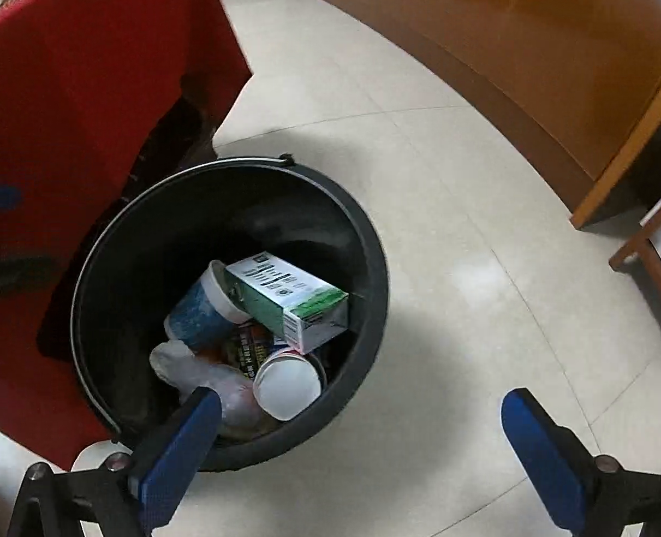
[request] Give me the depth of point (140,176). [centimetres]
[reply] about 40.3 cm
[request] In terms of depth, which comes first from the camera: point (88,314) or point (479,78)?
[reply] point (88,314)
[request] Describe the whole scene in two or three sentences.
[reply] A black bucket holding some trash, including a box, cups and a plastic bag, stands on a pale tiled floor. Red fabric hangs beside it on the left, and brown wooden furniture is at the upper right. Two gripper fingers with blue pads reach in from the bottom of the view.
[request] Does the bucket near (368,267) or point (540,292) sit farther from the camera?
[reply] point (540,292)
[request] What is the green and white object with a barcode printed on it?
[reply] A small cardboard box
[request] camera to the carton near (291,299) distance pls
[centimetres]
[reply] about 29.1 cm
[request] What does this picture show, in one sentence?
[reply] It shows a robot gripper's view looking down at a black bucket with some trash in it on a light tiled floor.
